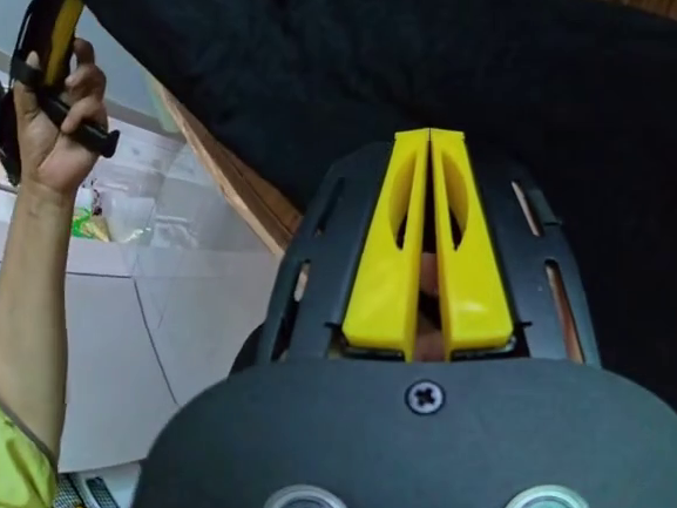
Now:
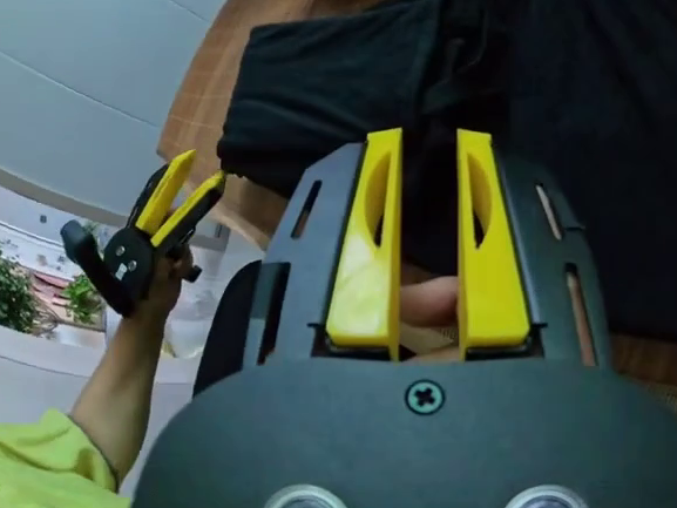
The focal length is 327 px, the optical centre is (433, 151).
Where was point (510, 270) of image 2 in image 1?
moved
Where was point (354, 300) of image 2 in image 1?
moved
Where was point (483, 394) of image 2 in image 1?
on the gripper
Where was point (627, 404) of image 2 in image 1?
on the gripper
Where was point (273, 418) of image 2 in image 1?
on the gripper
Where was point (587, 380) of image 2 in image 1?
on the gripper
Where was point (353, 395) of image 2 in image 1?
on the gripper
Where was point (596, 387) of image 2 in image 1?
on the gripper
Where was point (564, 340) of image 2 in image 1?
on the gripper
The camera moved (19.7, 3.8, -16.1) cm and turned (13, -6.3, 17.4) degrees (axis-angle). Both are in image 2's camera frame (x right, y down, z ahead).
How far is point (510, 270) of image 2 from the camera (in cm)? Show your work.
In image 1: it moved, so can't triangulate
Depth by eye ≈ 7.3 cm
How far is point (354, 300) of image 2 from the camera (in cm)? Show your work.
In image 1: it moved, so can't triangulate
Depth by eye ≈ 6.7 cm
